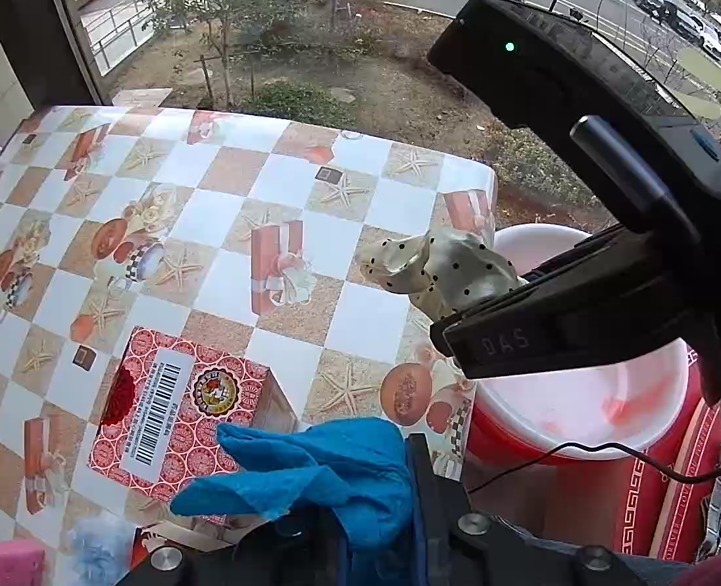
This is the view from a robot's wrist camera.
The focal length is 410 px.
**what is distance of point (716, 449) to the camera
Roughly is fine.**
It's roughly 17 inches from the lens.

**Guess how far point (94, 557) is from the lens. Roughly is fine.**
About 8 inches.

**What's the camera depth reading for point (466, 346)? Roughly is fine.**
Point (466, 346) sits about 5 inches away.

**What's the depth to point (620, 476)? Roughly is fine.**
Roughly 20 inches from the viewpoint.

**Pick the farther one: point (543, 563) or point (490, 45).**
Farther: point (490, 45)

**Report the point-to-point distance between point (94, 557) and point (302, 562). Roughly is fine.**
Roughly 11 inches.

